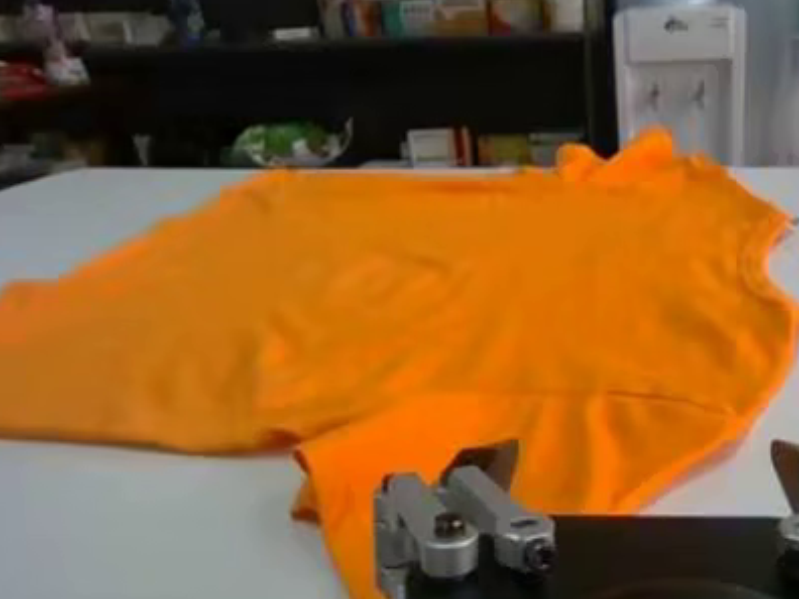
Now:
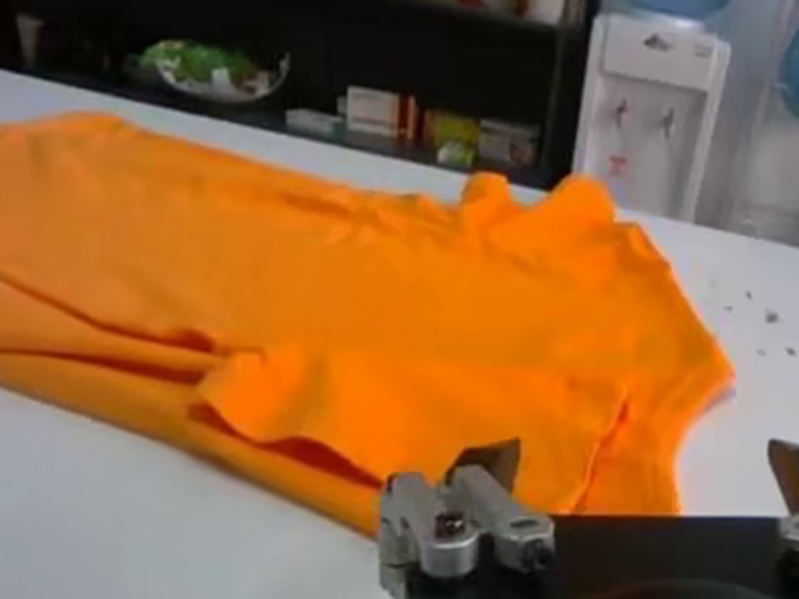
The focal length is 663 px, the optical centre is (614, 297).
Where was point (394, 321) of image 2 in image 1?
[496, 272]
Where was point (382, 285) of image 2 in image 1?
[481, 251]
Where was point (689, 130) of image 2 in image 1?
[721, 98]
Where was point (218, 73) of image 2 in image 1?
[298, 145]
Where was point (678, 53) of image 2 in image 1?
[697, 29]
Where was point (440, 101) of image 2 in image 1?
[490, 126]
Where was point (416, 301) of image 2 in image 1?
[509, 257]
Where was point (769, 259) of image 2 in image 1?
[794, 179]
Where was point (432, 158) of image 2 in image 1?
hidden
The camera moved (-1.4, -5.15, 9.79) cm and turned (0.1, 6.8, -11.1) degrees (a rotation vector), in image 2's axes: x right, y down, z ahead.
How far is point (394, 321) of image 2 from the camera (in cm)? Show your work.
Match in image 1: (496, 272)
Lens distortion: small
With the camera's turn undone = (496, 272) rotated by (-0.1, -6.8, 11.1) degrees = (420, 242)
Shift in y = 242 − 321 = -79 px
Pixels from centre = 242 − 297 = -55 px
Depth = (focal length × move down − pixels from centre × move ahead) ÷ shift = (663 × (-5.15) − (-55) × 9.79) ÷ (-79) = (-3414.45 − (-538.45)) ÷ (-79) = -2876 ÷ (-79) = 36.4 cm
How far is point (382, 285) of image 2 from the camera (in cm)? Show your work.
Match in image 1: (481, 251)
Lens distortion: small
With the camera's turn undone = (481, 251) rotated by (-0.1, -6.8, 11.1) degrees = (409, 217)
Shift in y = 217 − 285 = -68 px
Pixels from centre = 217 − 297 = -80 px
Depth = (focal length × move down − pixels from centre × move ahead) ÷ shift = (663 × (-5.15) − (-80) × 9.79) ÷ (-68) = (-3414.45 − (-783.2)) ÷ (-68) = -2631.25 ÷ (-68) = 38.7 cm
